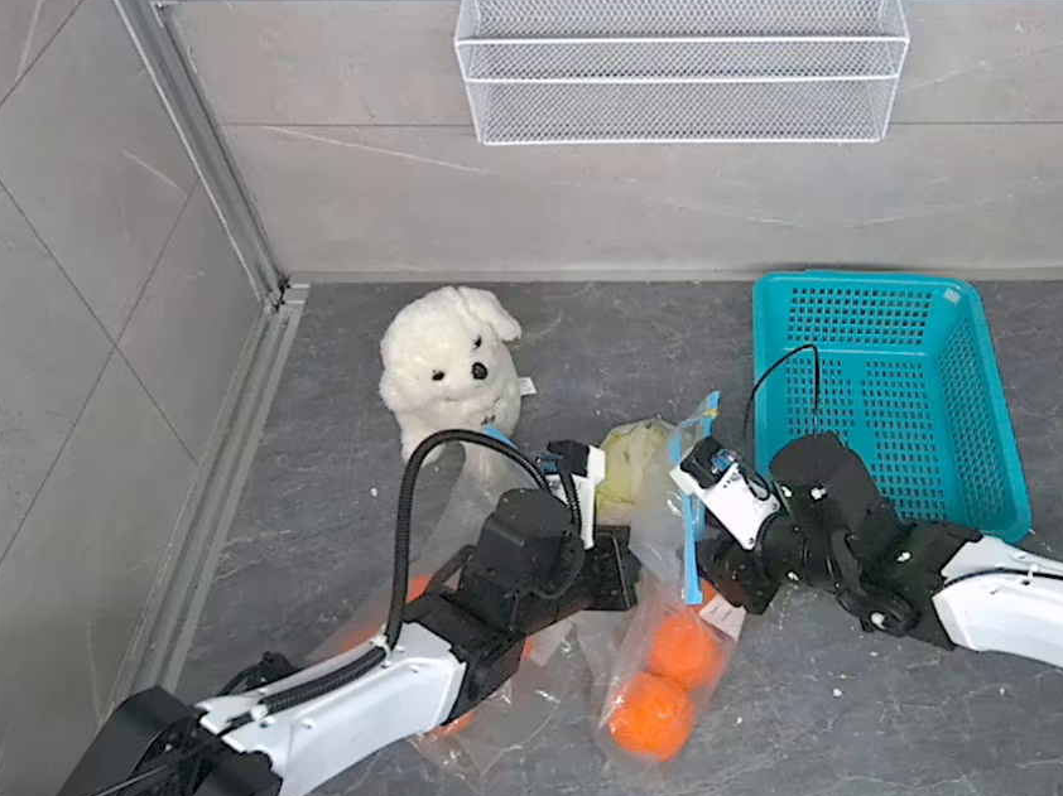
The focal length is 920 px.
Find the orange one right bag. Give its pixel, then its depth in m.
(679, 652), 0.839 m
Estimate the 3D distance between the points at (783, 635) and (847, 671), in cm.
7.0
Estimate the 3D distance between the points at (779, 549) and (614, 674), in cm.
20.3
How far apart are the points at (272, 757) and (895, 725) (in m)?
0.594
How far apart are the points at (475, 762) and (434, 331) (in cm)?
39.6
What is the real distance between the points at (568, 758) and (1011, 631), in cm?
44.9
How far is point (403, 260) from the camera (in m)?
1.254
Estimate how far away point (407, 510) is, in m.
0.677
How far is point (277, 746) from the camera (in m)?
0.473
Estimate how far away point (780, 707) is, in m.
0.873
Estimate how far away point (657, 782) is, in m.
0.831
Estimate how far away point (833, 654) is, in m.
0.907
